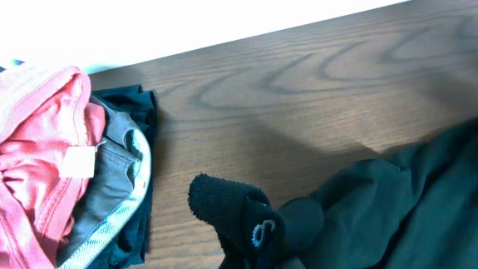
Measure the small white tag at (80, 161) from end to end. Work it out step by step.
Actual size ≈ 3.3 cm
Edges: (62, 160), (94, 162)
Apparent size = √((94 − 62)² + (162 − 160)²) = 32 px
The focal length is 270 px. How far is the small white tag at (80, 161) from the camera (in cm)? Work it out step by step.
Depth = focal length × actual size / apparent size = 270 × 3.3 / 32 = 27.8 cm
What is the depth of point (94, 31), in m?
0.384
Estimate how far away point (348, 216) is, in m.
0.306
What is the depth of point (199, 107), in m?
0.419
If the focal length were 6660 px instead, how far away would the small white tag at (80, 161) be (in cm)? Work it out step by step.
Depth = focal length × actual size / apparent size = 6660 × 3.3 / 32 = 686.8 cm
